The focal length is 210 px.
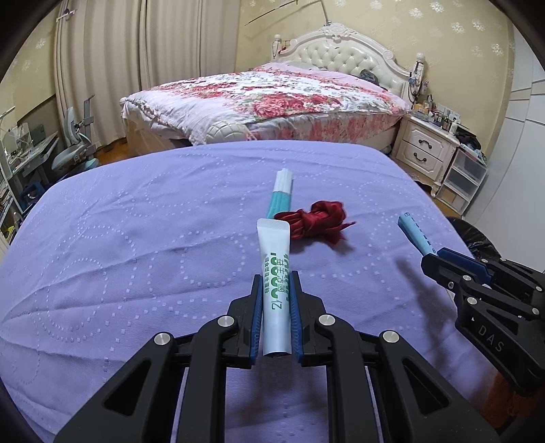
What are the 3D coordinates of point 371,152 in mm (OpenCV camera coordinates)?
(185, -147, 353)

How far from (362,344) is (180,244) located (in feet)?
0.55

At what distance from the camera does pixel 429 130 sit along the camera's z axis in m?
1.17

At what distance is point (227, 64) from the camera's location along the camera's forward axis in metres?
2.23

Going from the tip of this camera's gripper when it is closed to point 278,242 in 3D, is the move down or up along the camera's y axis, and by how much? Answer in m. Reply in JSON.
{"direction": "up", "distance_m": 0.026}

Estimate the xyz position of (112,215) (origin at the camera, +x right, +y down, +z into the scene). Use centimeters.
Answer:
(-19.9, -1.7, 19.9)

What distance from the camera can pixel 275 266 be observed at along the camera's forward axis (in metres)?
0.12

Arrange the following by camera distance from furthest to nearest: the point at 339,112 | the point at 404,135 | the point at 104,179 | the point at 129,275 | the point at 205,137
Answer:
the point at 404,135 > the point at 339,112 > the point at 205,137 > the point at 104,179 > the point at 129,275

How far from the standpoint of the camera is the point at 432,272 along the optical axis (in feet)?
0.41

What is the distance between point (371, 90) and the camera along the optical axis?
118.6 cm

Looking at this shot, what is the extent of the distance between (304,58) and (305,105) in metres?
2.02

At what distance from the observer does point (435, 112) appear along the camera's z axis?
1.24 m

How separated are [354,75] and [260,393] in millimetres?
2274

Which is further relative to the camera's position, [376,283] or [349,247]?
[349,247]

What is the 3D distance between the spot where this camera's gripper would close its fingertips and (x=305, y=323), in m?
0.06

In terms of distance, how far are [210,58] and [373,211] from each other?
9.983 ft

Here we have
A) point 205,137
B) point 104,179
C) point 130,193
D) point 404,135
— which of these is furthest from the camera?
point 404,135

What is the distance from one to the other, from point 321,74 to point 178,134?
5.520 ft

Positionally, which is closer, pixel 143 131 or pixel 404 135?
pixel 143 131

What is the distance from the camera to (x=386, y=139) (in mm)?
1326

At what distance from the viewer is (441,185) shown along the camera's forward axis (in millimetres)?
1321

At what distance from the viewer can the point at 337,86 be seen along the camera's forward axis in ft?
4.03

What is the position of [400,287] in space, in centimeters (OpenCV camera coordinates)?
(11.1, 5.2, 15.7)

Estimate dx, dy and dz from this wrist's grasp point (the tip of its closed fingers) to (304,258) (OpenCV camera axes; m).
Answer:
(0.025, -0.010, 0.046)

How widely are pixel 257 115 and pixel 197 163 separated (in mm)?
304

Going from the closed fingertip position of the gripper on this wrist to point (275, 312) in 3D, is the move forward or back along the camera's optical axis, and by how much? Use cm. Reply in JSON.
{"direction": "back", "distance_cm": 2.8}

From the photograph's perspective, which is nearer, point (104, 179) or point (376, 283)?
point (376, 283)
